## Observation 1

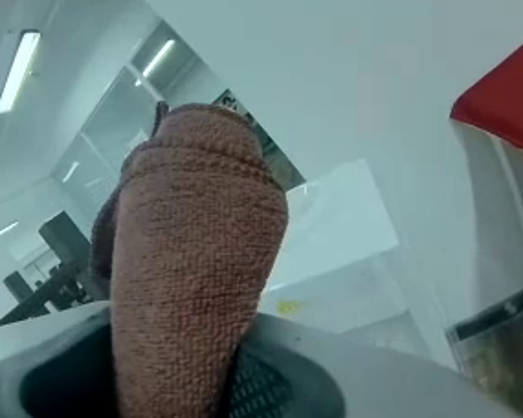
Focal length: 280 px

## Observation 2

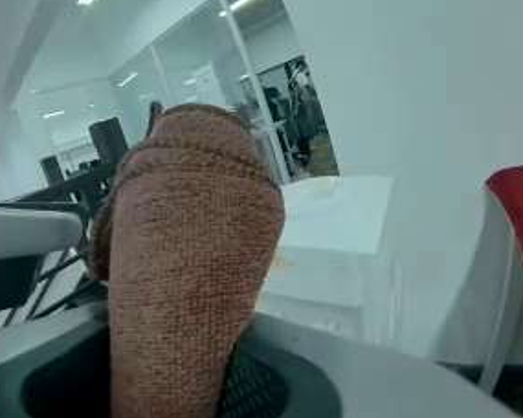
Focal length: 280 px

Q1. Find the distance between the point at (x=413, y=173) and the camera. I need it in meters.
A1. 0.733 m

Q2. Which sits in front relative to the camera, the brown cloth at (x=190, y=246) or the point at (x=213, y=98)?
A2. the brown cloth at (x=190, y=246)

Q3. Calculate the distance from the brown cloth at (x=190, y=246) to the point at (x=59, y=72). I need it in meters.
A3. 4.613 m

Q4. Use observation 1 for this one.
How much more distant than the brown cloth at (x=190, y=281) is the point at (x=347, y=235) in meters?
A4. 0.288 m

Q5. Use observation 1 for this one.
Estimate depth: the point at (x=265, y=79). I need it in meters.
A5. 0.647 m

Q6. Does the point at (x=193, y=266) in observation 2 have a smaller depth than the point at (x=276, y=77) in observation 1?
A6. yes

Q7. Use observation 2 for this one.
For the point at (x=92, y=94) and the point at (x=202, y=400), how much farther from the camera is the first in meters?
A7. 3.640 m

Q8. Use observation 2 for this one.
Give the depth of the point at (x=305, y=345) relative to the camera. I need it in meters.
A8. 0.084 m

